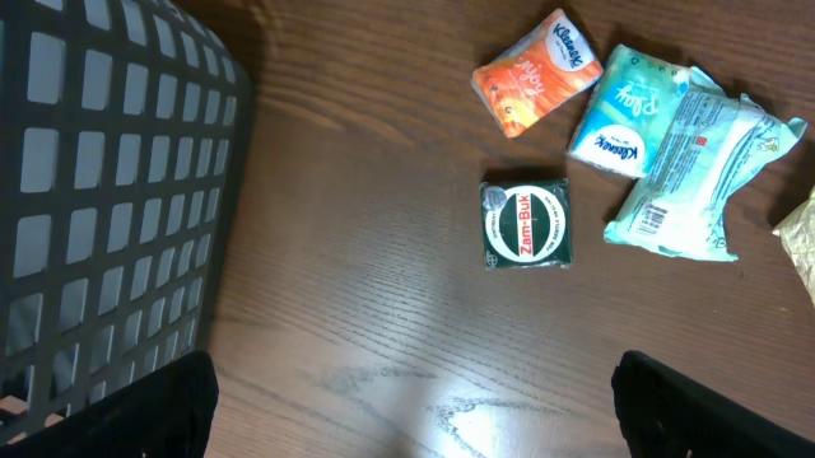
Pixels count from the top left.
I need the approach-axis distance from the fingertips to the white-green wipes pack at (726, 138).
18.2 centimetres

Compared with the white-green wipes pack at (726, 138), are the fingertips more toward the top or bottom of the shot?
bottom

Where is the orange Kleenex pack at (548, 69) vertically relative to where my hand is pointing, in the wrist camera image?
4.8 centimetres up

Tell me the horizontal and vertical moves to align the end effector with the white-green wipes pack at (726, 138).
19.5 centimetres right, 1.1 centimetres up

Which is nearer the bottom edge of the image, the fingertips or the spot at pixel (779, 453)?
the spot at pixel (779, 453)

